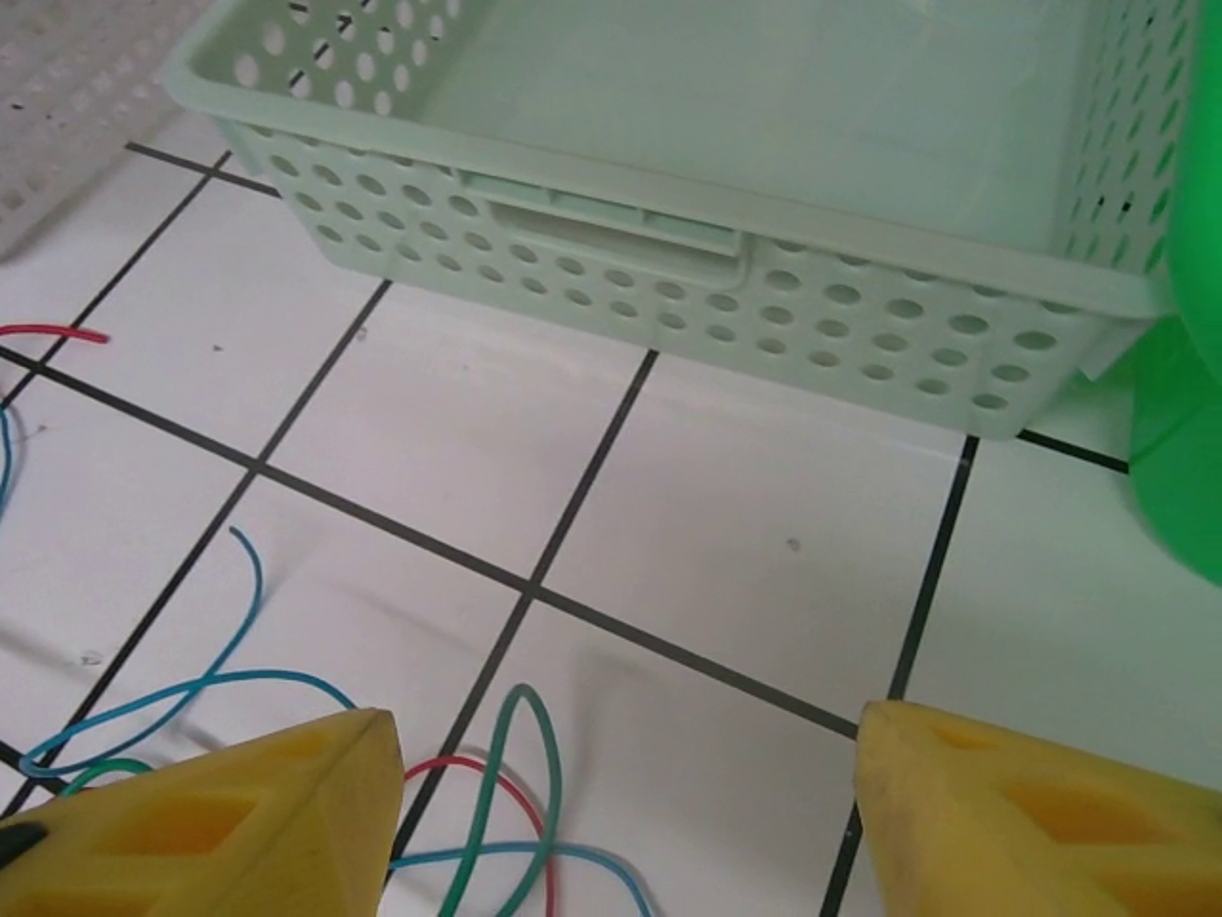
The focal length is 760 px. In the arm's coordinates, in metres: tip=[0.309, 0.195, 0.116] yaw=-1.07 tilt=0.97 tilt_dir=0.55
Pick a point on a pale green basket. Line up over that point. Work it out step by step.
Pale green basket: at (892, 205)
Going straight down, the gripper lands at: (659, 812)
Gap right in the image ~ 0.089 m
Gap up in the image ~ 0.187 m
Image right, in the arm's axes = (cos(yaw), sin(yaw)) = (cos(-1.07), sin(-1.07)) = (0.480, -0.877)
Image up, in the arm's axes = (-sin(yaw), cos(yaw)) = (0.877, 0.480)
Move = gap right * image right + gap up * image up = 0.089 * (0.480, -0.877) + 0.187 * (0.877, 0.480) = (0.207, 0.012) m
New position = tip + move = (0.309, 0.195) + (0.207, 0.012) = (0.516, 0.207) m
Distance to move = sqrt(0.207**2 + 0.012**2) = 0.207 m
Lined up already (within 0.02 m)? 0.207 >= 0.02, so no
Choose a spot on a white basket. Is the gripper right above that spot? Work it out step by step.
White basket: at (79, 58)
Going straight down, the gripper lands at: (659, 812)
Gap right in the image ~ -0.190 m
Gap up in the image ~ 0.241 m
Image right, in the arm's axes = (cos(yaw), sin(yaw)) = (cos(-1.07), sin(-1.07)) = (0.480, -0.877)
Image up, in the arm's axes = (-sin(yaw), cos(yaw)) = (0.877, 0.480)
Move = gap right * image right + gap up * image up = -0.190 * (0.480, -0.877) + 0.241 * (0.877, 0.480) = (0.120, 0.282) m
New position = tip + move = (0.309, 0.195) + (0.120, 0.282) = (0.429, 0.477) m
Distance to move = sqrt(0.120**2 + 0.282**2) = 0.306 m
Lined up (within 0.02 m)? 0.306 >= 0.02, so no
